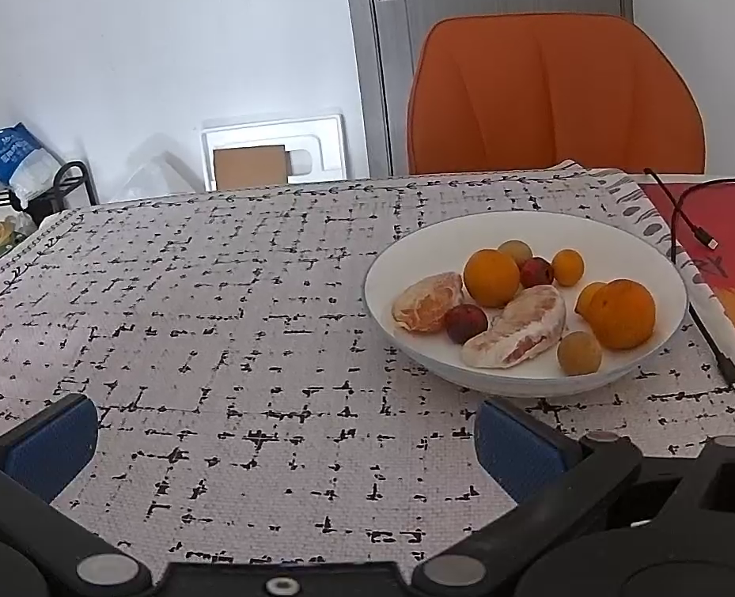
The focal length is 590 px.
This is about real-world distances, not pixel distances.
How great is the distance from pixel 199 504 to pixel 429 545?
11.3cm

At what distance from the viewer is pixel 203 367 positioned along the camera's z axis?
376 mm

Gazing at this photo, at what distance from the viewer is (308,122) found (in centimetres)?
182.3

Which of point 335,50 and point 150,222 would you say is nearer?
point 150,222

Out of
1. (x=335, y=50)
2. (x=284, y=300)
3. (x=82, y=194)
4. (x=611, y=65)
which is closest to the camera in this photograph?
(x=284, y=300)

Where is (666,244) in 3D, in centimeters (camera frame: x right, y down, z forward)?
(24.8, -4.0, 44.2)

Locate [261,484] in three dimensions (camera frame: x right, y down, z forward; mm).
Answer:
(-51, 94, 285)

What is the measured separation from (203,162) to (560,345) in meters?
1.791

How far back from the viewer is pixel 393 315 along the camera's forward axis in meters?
0.368

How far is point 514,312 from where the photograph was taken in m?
0.363

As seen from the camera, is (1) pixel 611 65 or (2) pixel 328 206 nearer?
(2) pixel 328 206

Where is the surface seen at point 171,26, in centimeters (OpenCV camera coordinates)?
(-62.0, -88.6, 170.1)

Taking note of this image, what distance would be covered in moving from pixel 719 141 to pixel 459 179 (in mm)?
987

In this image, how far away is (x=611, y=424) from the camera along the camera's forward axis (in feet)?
0.980

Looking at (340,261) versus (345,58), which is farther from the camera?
(345,58)

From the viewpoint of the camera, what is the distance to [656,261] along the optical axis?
371mm

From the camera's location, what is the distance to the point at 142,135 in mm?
1898

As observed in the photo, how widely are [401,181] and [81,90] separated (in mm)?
1677

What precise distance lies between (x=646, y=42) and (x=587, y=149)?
210 millimetres

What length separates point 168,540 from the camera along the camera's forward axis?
0.829 ft

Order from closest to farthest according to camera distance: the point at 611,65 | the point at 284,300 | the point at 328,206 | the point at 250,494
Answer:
the point at 250,494 < the point at 284,300 < the point at 328,206 < the point at 611,65

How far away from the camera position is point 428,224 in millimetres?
528

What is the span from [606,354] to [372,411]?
144mm
